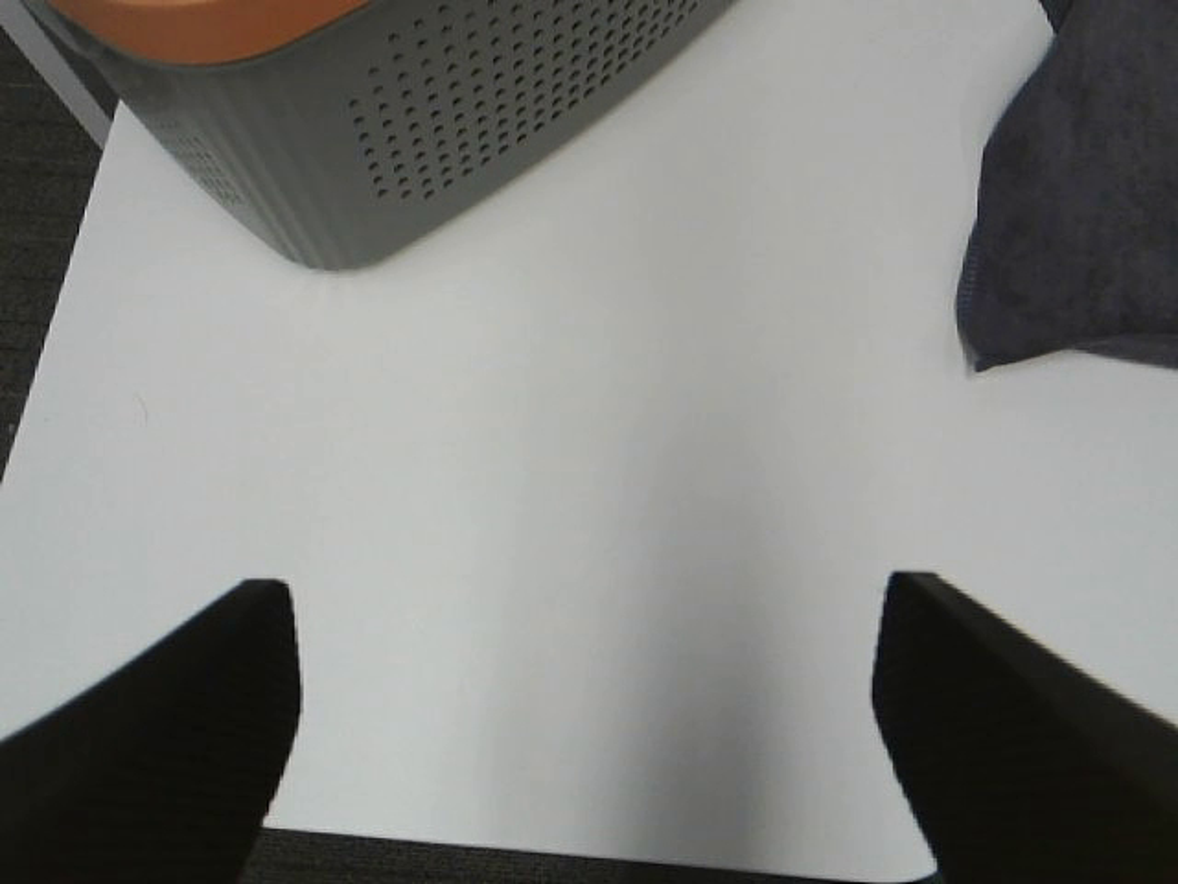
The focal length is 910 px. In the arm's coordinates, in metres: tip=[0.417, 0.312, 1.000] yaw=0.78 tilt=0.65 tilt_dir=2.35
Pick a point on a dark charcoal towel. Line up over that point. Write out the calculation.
Dark charcoal towel: at (1074, 244)
Going straight down, the gripper lands at: (569, 659)
Error right in the picture ≈ 0.241 m
Error up in the picture ≈ 0.199 m
Picture right, in the arm's axes = (cos(yaw), sin(yaw)) = (cos(0.78), sin(0.78)) = (0.711, 0.703)
Picture up, in the arm's axes = (-sin(yaw), cos(yaw)) = (-0.703, 0.711)
Move = error right × picture right + error up × picture up = 0.241 × (0.711, 0.703) + 0.199 × (-0.703, 0.711) = (0.031, 0.311) m
Goal = tip + move = (0.417, 0.312) + (0.031, 0.311) = (0.448, 0.623) m
Distance to move = √(0.031² + 0.311²) = 0.313 m
Lined up to begin with (within 0.02 m)? 0.313 ≥ 0.02, so no
